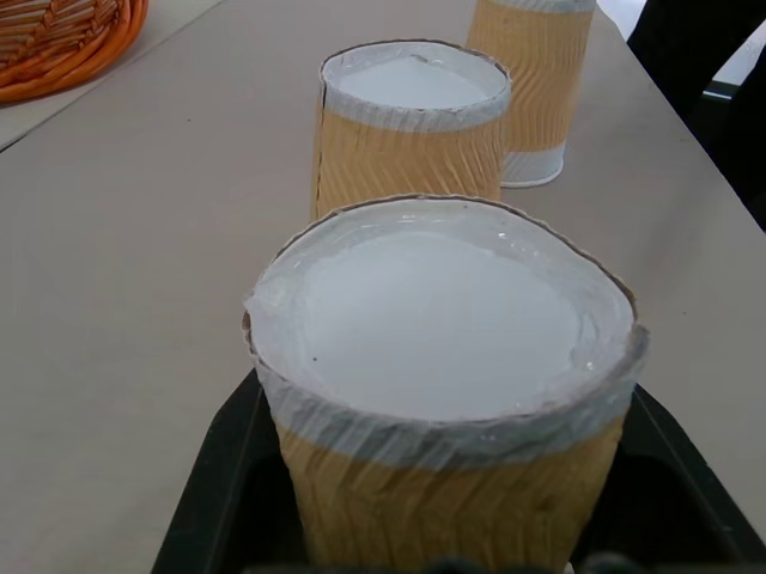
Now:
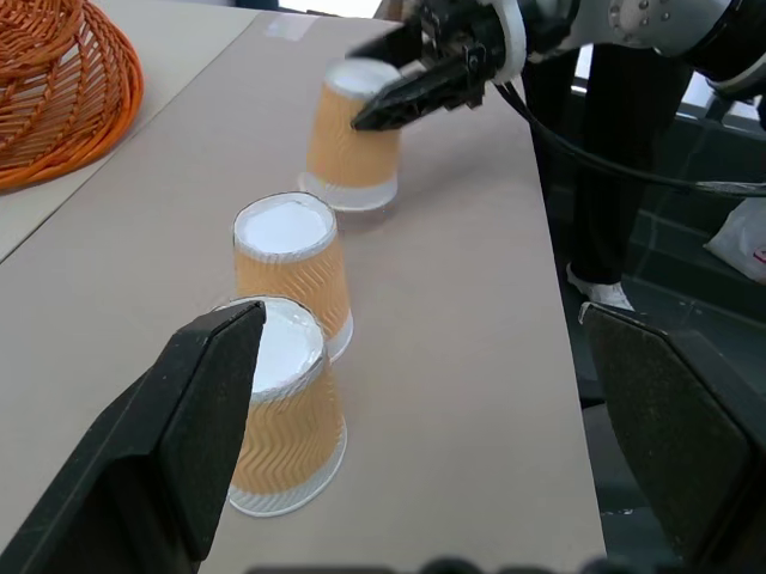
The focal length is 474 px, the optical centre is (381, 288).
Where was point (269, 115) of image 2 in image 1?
[311, 42]
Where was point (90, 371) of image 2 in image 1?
[53, 362]
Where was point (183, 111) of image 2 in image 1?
[200, 38]
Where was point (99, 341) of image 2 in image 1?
[73, 313]
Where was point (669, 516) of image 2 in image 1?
on the gripper
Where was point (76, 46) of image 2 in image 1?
out of view
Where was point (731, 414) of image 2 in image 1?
on the gripper
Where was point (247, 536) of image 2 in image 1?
out of view
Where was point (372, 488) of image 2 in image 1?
out of view
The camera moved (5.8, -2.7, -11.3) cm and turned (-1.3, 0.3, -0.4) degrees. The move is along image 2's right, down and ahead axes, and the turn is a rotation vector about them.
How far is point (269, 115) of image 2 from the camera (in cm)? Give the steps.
Match in image 1: (311, 42)
Lens distortion: small
With the camera's turn undone = (311, 42) rotated by (1.3, -0.3, 0.4) degrees = (309, 27)
Shift in y = 27 − 115 = -88 px
Pixels from centre = 27 − 288 = -261 px
Depth = (focal length × move down − pixels from centre × move ahead) ÷ shift = (474 × (-2.7) − (-261) × (-11.3)) ÷ (-88) = (-1279.8 − 2949.3) ÷ (-88) = -4229.1 ÷ (-88) = 48.1 cm
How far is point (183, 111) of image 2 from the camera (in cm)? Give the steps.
Match in image 1: (200, 38)
Lens distortion: small
With the camera's turn undone = (200, 38) rotated by (1.3, -0.3, 0.4) degrees = (197, 22)
Shift in y = 22 − 111 = -89 px
Pixels from centre = 22 − 288 = -266 px
Depth = (focal length × move down − pixels from centre × move ahead) ÷ shift = (474 × (-2.7) − (-266) × (-11.3)) ÷ (-89) = (-1279.8 − 3005.8) ÷ (-89) = -4285.6 ÷ (-89) = 48.2 cm
